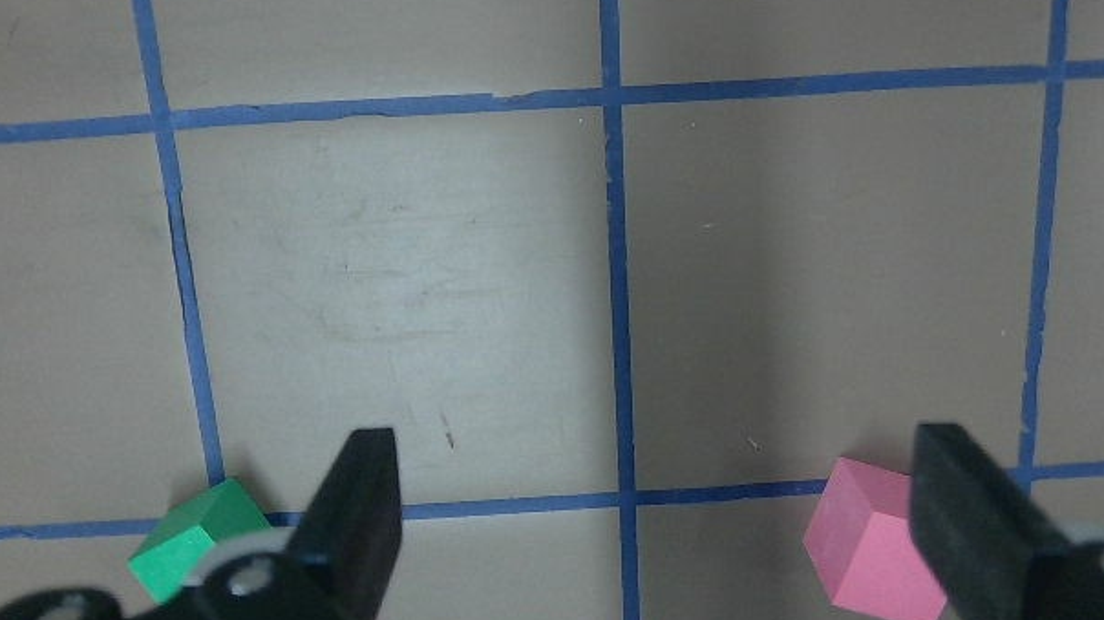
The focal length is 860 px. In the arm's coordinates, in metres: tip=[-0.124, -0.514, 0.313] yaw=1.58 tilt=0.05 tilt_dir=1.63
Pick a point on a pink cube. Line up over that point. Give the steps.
Pink cube: pixel (872, 569)
Spot straight below the gripper: (599, 187)
Error right in the picture ≈ 0.141 m
Error up in the picture ≈ -0.201 m
Picture right, in the arm's axes = (cos(yaw), sin(yaw)) = (cos(1.58), sin(1.58)) = (-0.009, 1.000)
Picture up, in the arm's axes = (-sin(yaw), cos(yaw)) = (-1.000, -0.009)
Move = error right × picture right + error up × picture up = 0.141 × (-0.009, 1.000) + (-0.201) × (-1.000, -0.009) = (0.200, 0.143) m
Goal = tip + move = (-0.124, -0.514) + (0.200, 0.143) = (0.076, -0.371) m
Length of the move = √(0.200² + 0.143²) = 0.246 m
Already lined up (within 0.02 m)? 0.246 ≥ 0.02, so no
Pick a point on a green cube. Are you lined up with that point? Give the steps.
Green cube: pixel (222, 511)
Spot straight below the gripper: (599, 187)
Error right in the picture ≈ -0.215 m
Error up in the picture ≈ -0.174 m
Picture right, in the arm's axes = (cos(yaw), sin(yaw)) = (cos(1.58), sin(1.58)) = (-0.009, 1.000)
Picture up, in the arm's axes = (-sin(yaw), cos(yaw)) = (-1.000, -0.009)
Move = error right × picture right + error up × picture up = -0.215 × (-0.009, 1.000) + (-0.174) × (-1.000, -0.009) = (0.176, -0.213) m
Goal = tip + move = (-0.124, -0.514) + (0.176, -0.213) = (0.052, -0.727) m
Length of the move = √(0.176² + (-0.213)²) = 0.276 m
Lined up (within 0.02 m)? 0.276 ≥ 0.02, so no
